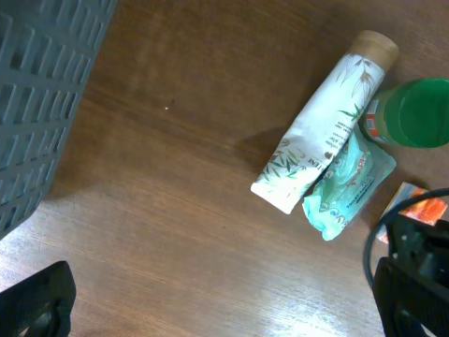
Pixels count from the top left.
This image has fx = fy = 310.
1. Looking at a transparency of this image from its reverse side, is the grey basket at (12, 48) to the right or left?
1) left
2) right
2
2. Which side, right or left, should the arm veer to deliberately nudge the grey basket at (12, 48)?
1) right
2) left
2
